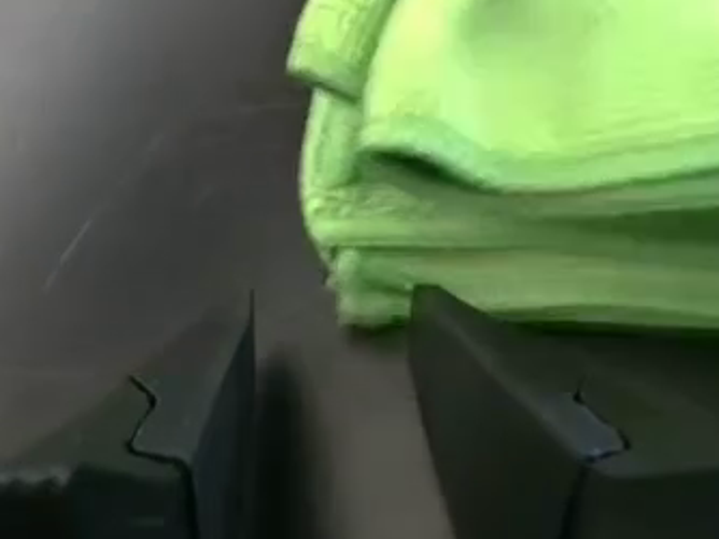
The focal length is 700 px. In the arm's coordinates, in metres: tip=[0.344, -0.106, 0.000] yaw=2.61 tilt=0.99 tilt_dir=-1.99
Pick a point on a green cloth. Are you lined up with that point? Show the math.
Green cloth: pixel (633, 76)
Going straight down, the gripper lands at: (344, 352)
Error right in the picture ~ 0.046 m
Error up in the picture ~ 0.022 m
Picture right, in the arm's axes = (cos(yaw), sin(yaw)) = (cos(2.61), sin(2.61)) = (-0.862, 0.507)
Picture up, in the arm's axes = (-sin(yaw), cos(yaw)) = (-0.507, -0.862)
Move = error right * picture right + error up * picture up = 0.046 * (-0.862, 0.507) + 0.022 * (-0.507, -0.862) = (-0.051, 0.004) m
New position = tip + move = (0.344, -0.106) + (-0.051, 0.004) = (0.293, -0.102) m
Length of the move = sqrt((-0.051)**2 + 0.004**2) = 0.051 m
Lined up (within 0.02 m)? 0.051 >= 0.02, so no
